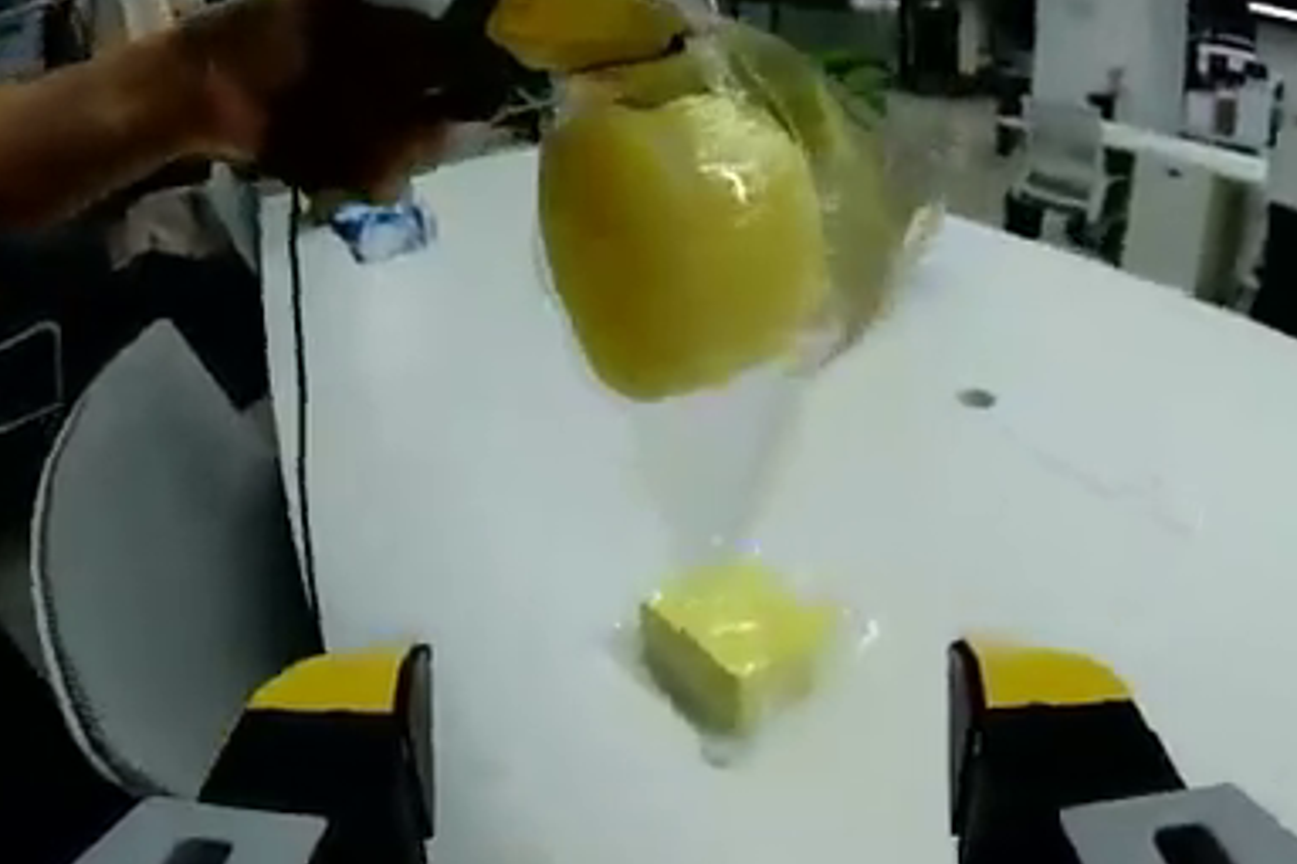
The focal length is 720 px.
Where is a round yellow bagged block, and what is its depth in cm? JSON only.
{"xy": [675, 211], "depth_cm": 14.7}
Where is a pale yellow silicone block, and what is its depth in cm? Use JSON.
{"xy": [736, 645], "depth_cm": 34.6}
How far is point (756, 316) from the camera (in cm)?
15.6
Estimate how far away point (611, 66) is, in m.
0.17
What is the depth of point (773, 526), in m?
0.50
